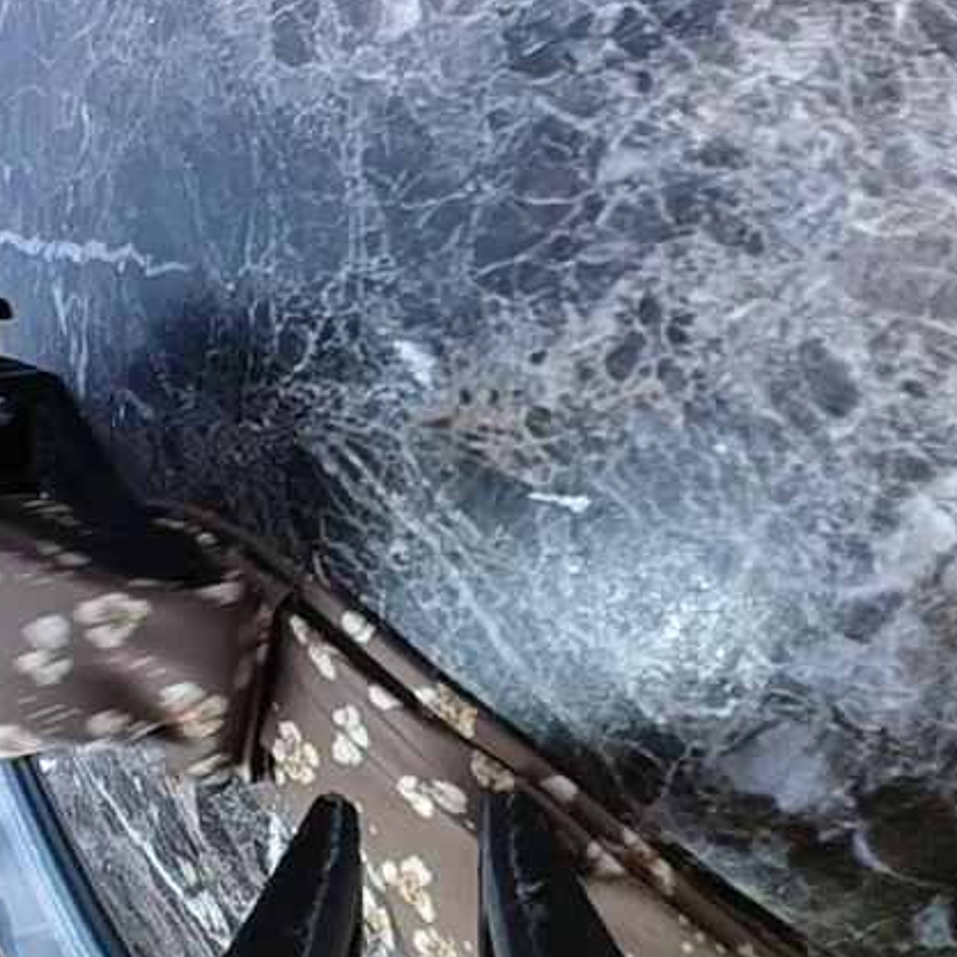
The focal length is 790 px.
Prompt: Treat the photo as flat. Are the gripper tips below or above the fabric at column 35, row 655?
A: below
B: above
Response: A

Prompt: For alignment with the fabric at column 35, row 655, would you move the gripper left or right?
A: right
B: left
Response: B

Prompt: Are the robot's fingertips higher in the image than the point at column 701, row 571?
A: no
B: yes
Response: A

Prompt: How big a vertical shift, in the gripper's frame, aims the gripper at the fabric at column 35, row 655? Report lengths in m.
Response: Up 0.008 meters

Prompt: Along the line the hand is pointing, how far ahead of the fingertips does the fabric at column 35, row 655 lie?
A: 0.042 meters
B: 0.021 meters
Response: B

